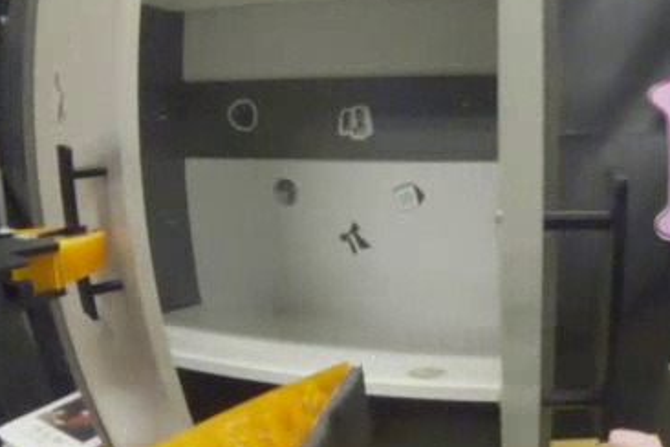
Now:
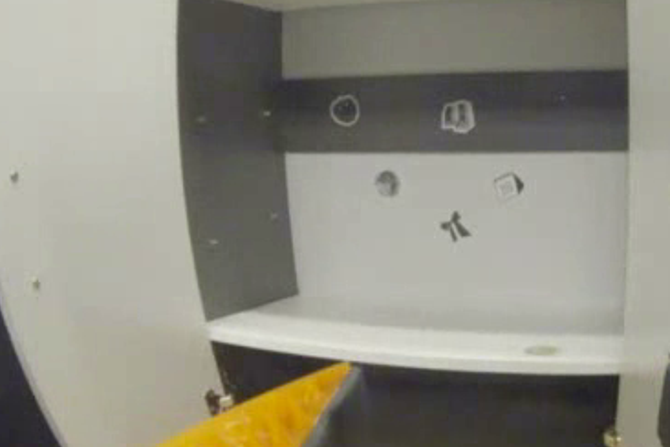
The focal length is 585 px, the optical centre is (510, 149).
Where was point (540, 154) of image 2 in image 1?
[441, 163]
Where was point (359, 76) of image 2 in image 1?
[258, 79]
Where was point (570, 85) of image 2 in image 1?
[472, 90]
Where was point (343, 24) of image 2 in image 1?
[242, 25]
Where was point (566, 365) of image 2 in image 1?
[450, 389]
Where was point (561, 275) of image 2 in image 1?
[463, 290]
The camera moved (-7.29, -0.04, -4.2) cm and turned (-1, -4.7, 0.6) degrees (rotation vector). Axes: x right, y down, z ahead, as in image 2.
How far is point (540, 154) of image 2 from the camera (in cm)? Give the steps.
Match in image 1: (441, 163)
Lens distortion: small
With the camera's turn undone = (441, 163) rotated by (1, 4.7, -0.6) degrees = (489, 153)
Disparity in x = 489 - 540 = -51 px
Pixels from centre = 489 - 510 = -21 px
Depth = (focal length * move right - pixels from centre * move ahead) / disparity = (585 * (-7.29) - (-21) * (-4.2)) / (-51) = (-4264.65 - 88.2) / (-51) = -4352.85 / (-51) = 85.4 cm
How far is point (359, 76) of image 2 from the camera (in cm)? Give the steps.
Match in image 1: (258, 79)
Lens distortion: too large to triangulate
Estimated depth: about 84.0 cm
